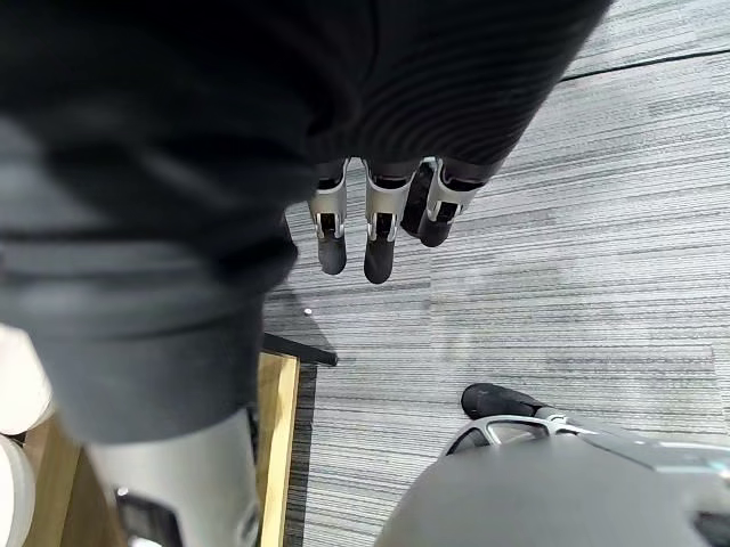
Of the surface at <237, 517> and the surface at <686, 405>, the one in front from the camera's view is the surface at <237, 517>.
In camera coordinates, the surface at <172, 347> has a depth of 5.0 cm.
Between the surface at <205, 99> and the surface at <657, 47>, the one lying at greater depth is the surface at <657, 47>.
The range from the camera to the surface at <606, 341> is 49.1 cm.
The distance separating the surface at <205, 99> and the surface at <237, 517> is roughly 6.9 cm.
